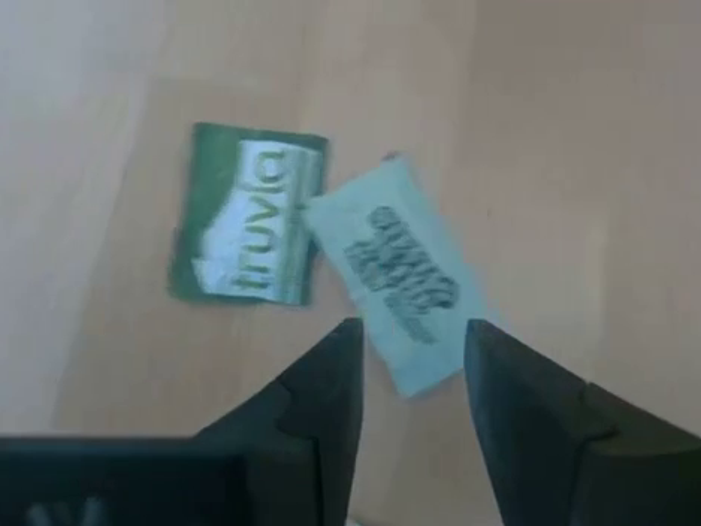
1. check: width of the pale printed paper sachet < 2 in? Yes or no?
Yes.
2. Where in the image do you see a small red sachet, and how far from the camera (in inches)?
No small red sachet in view, so I can't say.
